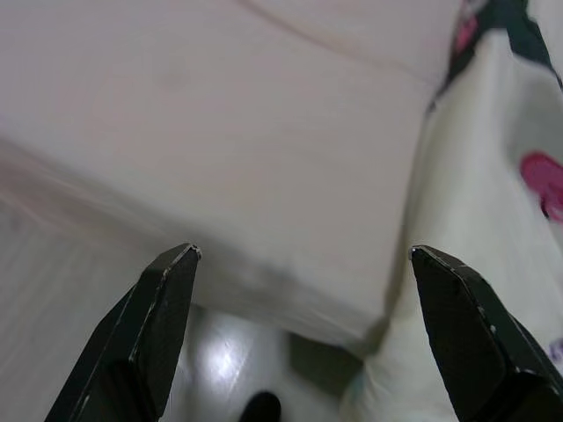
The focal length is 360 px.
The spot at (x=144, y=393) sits 7.1 cm from the camera.
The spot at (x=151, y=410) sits 7.3 cm from the camera.
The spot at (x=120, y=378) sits 6.7 cm from the camera.
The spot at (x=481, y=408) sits 7.3 cm from the camera.
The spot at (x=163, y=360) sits 8.0 cm from the camera.
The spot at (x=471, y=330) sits 7.8 cm from the camera.
